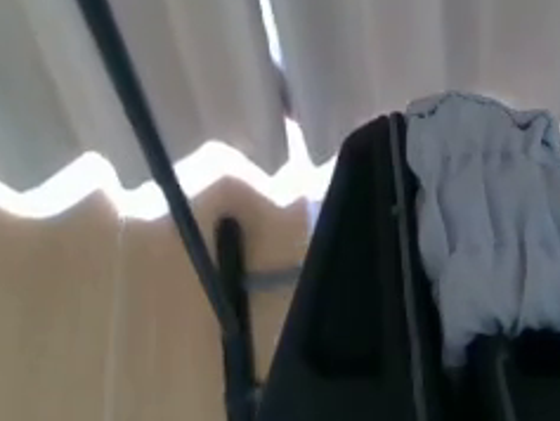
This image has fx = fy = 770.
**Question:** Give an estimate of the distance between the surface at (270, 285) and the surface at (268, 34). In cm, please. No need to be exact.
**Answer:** ~35 centimeters

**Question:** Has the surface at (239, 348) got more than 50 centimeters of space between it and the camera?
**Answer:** yes

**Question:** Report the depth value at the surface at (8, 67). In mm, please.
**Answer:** 1034 millimeters from the camera.

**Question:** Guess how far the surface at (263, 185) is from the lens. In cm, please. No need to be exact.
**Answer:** 118 centimeters from the camera.

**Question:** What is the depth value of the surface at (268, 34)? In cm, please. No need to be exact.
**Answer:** Its depth is about 96 centimeters.

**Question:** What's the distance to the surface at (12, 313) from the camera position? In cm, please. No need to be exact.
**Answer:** It's about 114 centimeters away.

